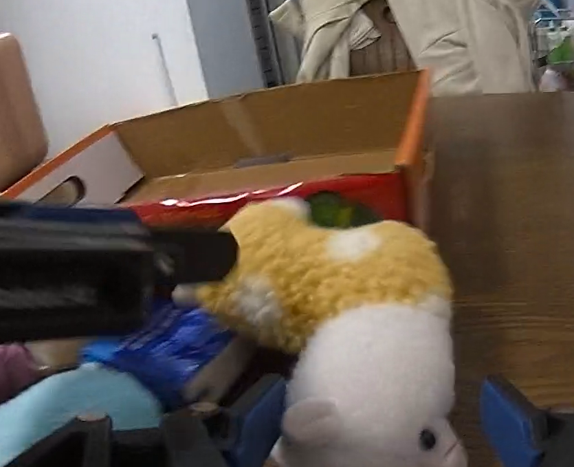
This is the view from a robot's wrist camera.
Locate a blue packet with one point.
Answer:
column 163, row 339
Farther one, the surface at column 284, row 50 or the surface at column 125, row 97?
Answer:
The surface at column 284, row 50
